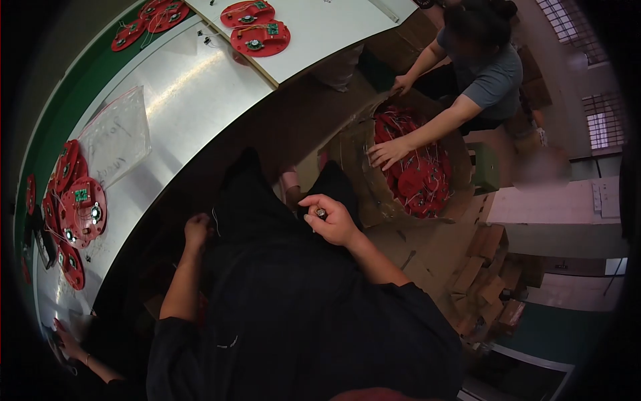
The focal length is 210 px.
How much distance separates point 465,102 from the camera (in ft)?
1.605

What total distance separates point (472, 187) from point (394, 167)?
523 mm

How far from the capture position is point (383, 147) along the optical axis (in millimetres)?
661

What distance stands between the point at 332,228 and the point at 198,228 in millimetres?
342

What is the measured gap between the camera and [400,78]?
0.750 m

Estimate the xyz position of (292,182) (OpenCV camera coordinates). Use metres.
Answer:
(-0.149, -0.045, 1.030)

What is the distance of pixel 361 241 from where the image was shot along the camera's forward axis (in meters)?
0.378

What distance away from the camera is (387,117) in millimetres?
865

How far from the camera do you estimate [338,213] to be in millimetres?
361

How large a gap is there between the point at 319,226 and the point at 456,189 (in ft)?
3.237

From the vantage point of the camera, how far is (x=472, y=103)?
1.578 ft

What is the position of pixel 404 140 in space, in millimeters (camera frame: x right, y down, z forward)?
(273, -166, 630)

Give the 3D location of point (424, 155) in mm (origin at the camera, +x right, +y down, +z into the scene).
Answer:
(491, -170, 889)

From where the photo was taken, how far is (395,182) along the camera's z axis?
82.5 centimetres

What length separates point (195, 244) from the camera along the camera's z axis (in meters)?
0.414

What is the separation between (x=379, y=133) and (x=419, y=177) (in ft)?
0.849

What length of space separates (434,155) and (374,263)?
834mm

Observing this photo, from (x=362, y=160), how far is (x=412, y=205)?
339 millimetres
